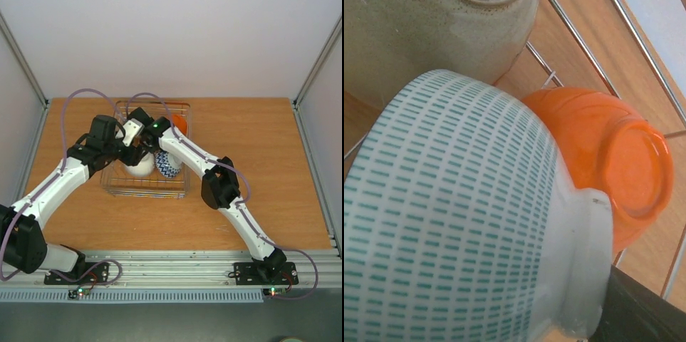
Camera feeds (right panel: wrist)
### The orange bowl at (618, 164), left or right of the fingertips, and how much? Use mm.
66 millimetres to the right

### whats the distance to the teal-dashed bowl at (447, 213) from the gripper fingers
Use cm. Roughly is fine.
about 4 centimetres

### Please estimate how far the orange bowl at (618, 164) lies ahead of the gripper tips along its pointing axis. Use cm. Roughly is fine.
about 5 centimetres

